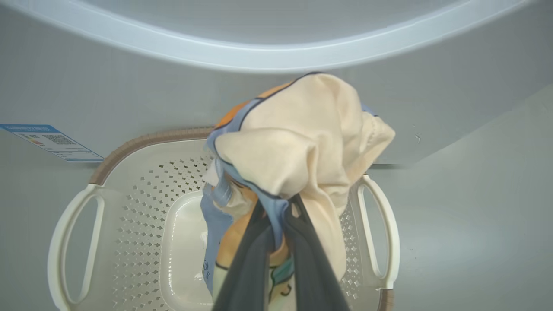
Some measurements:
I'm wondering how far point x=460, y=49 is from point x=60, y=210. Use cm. That's roughly 47.9 cm.
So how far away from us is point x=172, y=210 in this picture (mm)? Point x=172, y=210 sits about 301 mm away.
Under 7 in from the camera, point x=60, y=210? Nope
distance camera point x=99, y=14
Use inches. Looks like 5.7 in.
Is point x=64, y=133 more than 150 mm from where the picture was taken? Yep
